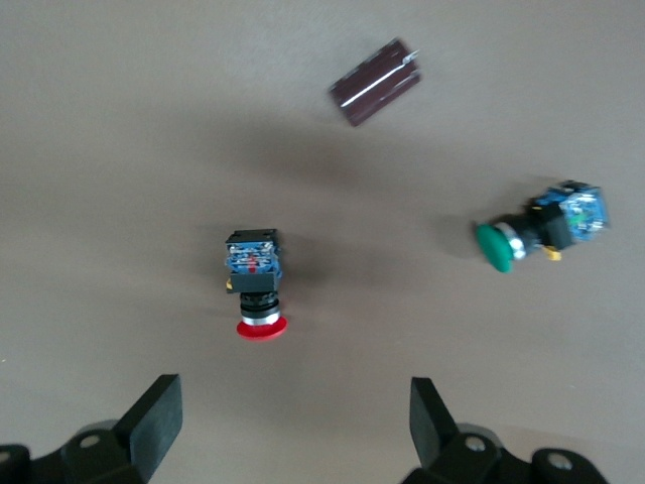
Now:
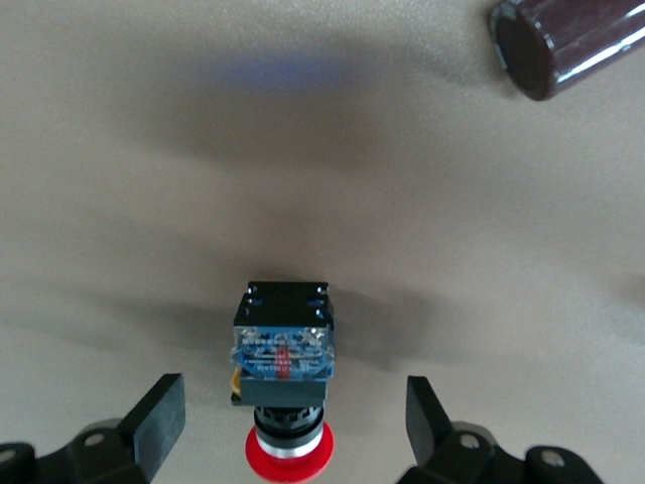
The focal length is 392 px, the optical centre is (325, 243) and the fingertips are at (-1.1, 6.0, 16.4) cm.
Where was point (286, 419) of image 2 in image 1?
[256, 300]
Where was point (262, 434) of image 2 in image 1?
[244, 312]
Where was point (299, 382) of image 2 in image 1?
[260, 274]
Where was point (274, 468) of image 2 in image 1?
[252, 333]
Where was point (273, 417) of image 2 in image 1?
[249, 299]
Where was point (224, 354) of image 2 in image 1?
[223, 276]
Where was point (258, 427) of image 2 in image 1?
[242, 309]
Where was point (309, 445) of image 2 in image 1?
[270, 318]
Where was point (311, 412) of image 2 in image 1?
[270, 297]
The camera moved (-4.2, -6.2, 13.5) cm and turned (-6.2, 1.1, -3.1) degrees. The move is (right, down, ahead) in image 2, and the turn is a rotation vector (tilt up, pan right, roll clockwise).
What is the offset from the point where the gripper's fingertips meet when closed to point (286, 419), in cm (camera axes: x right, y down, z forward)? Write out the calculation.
Same point in image 1: (256, 300)
Lens distortion: small
Corrected for the turn = (256, 300) rotated by (6.2, -1.1, 3.1) degrees = (247, 253)
Parallax in y = 253 - 419 = -166 px
Pixels from centre = 253 - 243 = 10 px
Depth = (focal length × move down - pixels from centre × move ahead) / parallax = (392 × (-6.2) - 10 × 13.5) / (-166) = (-2430.4 - 135) / (-166) = -2565.4 / (-166) = 15.5 cm
Right of the camera = (x - centre x) × depth / focal length = (286 - 325) × 15.5 / 392 = -1.5 cm
Down from the camera = (y - centre y) × depth / focal length = (419 - 243) × 15.5 / 392 = 7.0 cm
Offset = (right, down, depth) - fingertips = (-1.5, 7.0, 15.5) - (-1.1, 6.0, 16.4) = (-0.4, 1.0, -0.9) cm
Would the fingertips close on that exact spot? yes
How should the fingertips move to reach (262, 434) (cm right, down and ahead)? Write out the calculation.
Same point in image 1: (244, 312)
Lens distortion: small
Corrected for the turn = (244, 312) rotated by (6.2, -1.1, 3.1) degrees = (235, 265)
Parallax in y = 265 - 434 = -169 px
Pixels from centre = 265 - 243 = 22 px
Depth = (focal length × move down - pixels from centre × move ahead) / parallax = (392 × (-6.2) - 22 × 13.5) / (-169) = (-2430.4 - 297) / (-169) = -2727.4 / (-169) = 16.1 cm
Right of the camera = (x - centre x) × depth / focal length = (262 - 325) × 16.1 / 392 = -2.6 cm
Down from the camera = (y - centre y) × depth / focal length = (434 - 243) × 16.1 / 392 = 7.8 cm
Offset = (right, down, depth) - fingertips = (-2.6, 7.8, 16.1) - (-1.1, 6.0, 16.4) = (-1.5, 1.8, -0.3) cm
Would the fingertips close on that exact spot? no
